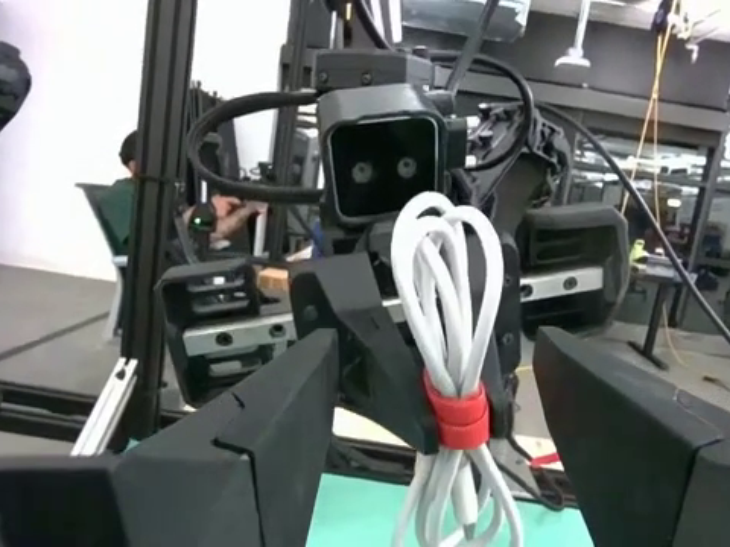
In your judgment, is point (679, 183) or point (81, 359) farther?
point (679, 183)

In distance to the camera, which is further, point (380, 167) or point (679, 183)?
point (679, 183)

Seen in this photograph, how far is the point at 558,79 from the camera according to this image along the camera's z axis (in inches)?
142.64

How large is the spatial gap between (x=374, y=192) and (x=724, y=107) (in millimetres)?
4640

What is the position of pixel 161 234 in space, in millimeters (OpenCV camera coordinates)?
(-213, -41, 537)

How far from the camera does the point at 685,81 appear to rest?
3614 mm

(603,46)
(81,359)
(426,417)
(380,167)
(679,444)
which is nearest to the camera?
(679,444)

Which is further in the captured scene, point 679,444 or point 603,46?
point 603,46

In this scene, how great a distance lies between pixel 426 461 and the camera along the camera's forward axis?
125 millimetres

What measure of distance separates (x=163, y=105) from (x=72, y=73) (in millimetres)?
4105

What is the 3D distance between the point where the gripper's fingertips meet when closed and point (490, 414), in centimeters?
2.8

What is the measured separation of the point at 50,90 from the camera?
387.1cm

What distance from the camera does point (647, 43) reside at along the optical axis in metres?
3.56

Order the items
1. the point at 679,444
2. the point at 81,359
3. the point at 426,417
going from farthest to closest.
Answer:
the point at 81,359
the point at 426,417
the point at 679,444

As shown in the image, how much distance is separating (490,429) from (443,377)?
2.2 cm

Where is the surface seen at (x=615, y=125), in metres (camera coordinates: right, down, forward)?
(2.026, -1.199, 3.810)

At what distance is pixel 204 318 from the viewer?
0.666 ft

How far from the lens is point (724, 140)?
3.88 meters

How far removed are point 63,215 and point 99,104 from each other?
3.058 feet

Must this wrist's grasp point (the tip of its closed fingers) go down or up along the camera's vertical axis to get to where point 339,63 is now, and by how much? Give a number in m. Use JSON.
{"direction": "up", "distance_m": 0.106}

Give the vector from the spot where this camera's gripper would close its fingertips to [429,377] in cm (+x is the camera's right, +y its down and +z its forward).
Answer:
(-0.3, 0.8, 1.4)

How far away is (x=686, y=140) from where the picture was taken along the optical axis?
12.568ft

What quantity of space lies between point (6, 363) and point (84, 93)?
2130 mm

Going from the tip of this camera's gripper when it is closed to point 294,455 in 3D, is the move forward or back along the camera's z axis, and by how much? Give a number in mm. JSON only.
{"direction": "back", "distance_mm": 34}

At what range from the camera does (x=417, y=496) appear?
0.415 feet

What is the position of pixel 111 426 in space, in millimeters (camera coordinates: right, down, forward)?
(-262, 159, 533)

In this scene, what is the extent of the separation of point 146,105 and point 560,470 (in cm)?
61.2
